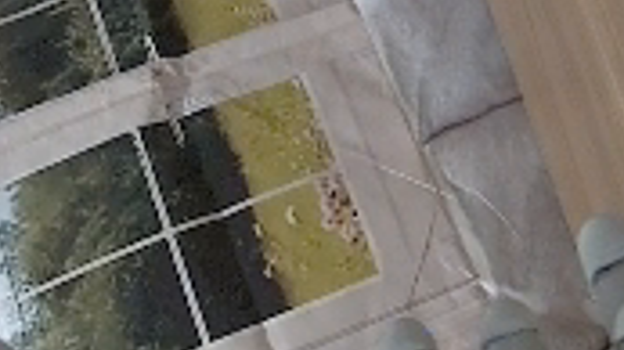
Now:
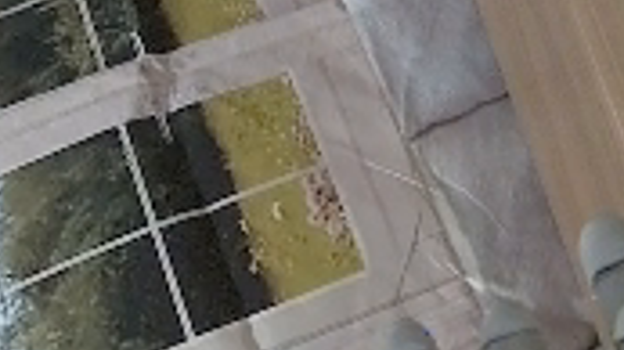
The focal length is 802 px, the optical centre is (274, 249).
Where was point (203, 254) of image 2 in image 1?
[218, 259]
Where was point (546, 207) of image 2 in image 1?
[558, 210]
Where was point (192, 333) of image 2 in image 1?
[208, 338]
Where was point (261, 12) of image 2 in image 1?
[273, 15]
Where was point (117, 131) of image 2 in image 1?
[131, 136]
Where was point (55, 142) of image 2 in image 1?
[70, 147]
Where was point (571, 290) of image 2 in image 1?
[582, 293]
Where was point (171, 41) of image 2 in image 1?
[183, 44]
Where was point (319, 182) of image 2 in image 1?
[332, 186]
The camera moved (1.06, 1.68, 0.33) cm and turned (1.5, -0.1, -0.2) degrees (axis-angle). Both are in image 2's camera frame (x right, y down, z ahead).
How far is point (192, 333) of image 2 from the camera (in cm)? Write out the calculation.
Match in image 1: (208, 338)
Lens distortion: small, but non-square pixels can throw off triangulation
Depth ≈ 52.2 cm
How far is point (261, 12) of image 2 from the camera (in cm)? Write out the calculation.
Match in image 1: (273, 15)
Lens distortion: small, but non-square pixels can throw off triangulation
Depth ≈ 59.2 cm
